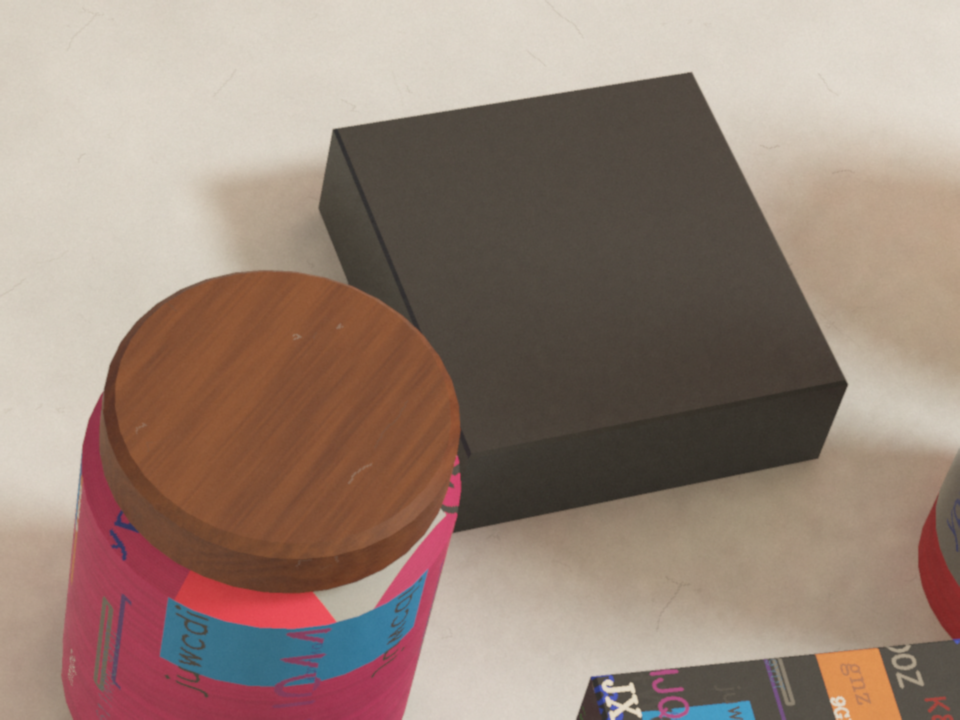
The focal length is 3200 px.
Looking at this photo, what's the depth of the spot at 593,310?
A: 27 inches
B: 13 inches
A
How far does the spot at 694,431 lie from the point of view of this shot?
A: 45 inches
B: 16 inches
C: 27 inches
C
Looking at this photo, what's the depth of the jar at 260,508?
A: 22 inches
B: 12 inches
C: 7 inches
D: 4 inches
A
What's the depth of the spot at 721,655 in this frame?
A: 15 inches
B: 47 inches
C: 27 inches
C
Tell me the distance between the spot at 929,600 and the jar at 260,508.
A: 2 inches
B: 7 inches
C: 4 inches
B
